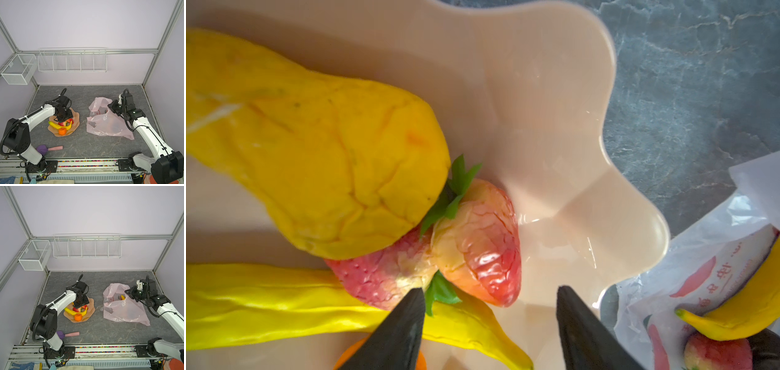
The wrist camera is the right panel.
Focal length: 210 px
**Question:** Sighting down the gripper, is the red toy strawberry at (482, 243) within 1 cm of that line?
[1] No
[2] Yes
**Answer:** 1

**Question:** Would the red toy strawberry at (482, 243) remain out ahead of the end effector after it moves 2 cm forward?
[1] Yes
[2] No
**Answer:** 2

